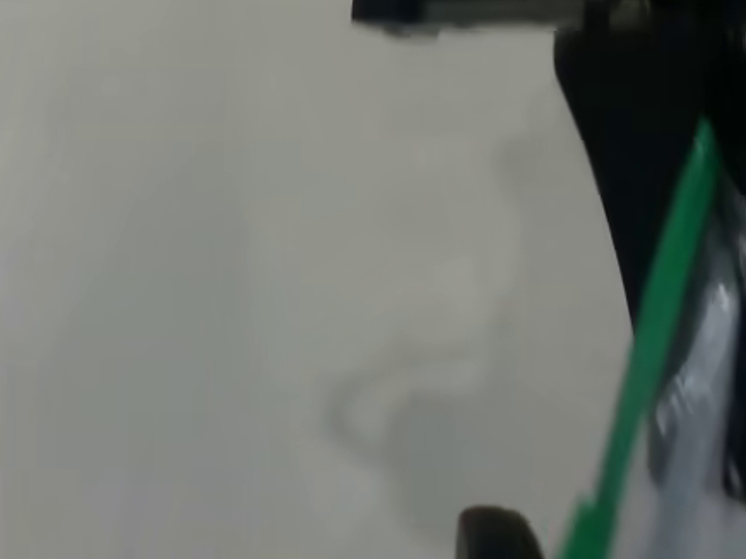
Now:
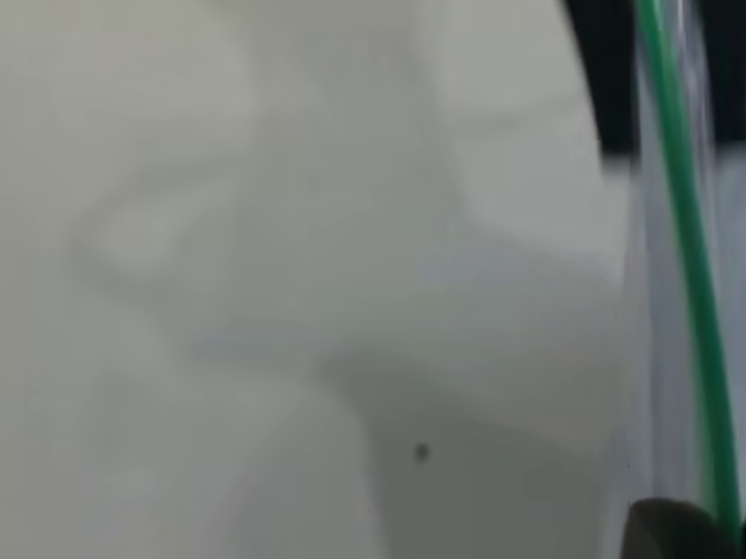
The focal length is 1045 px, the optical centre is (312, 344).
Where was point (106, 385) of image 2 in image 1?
[404, 539]
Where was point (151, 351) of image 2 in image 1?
[442, 510]
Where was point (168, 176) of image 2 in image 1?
[457, 353]
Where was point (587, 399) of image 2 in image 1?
out of view
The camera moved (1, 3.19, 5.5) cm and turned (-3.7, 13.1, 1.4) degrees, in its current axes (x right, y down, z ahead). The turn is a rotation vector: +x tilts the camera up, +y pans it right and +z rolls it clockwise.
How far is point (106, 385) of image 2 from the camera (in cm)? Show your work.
Same point in image 1: (404, 539)
Lens distortion: small
With the camera's turn undone = (404, 539) rotated by (3.7, -13.1, -1.4) degrees = (168, 471)
Parallax in y = 471 - 385 = 86 px
Pixels from centre = 471 - 344 = 127 px
Depth = (focal length * move down - pixels from centre * move ahead) / parallax = (1045 * 3.19 - 127 * 5.5) / 86 = (3333.55 - 698.5) / 86 = 2635.05 / 86 = 30.6 cm
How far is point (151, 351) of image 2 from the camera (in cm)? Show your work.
Same point in image 1: (442, 510)
Lens distortion: small
With the camera's turn undone = (442, 510) rotated by (3.7, -13.1, -1.4) degrees = (205, 441)
Parallax in y = 441 - 351 = 90 px
Pixels from centre = 441 - 344 = 97 px
Depth = (focal length * move down - pixels from centre * move ahead) / parallax = (1045 * 3.19 - 97 * 5.5) / 90 = (3333.55 - 533.5) / 90 = 2800.05 / 90 = 31.1 cm
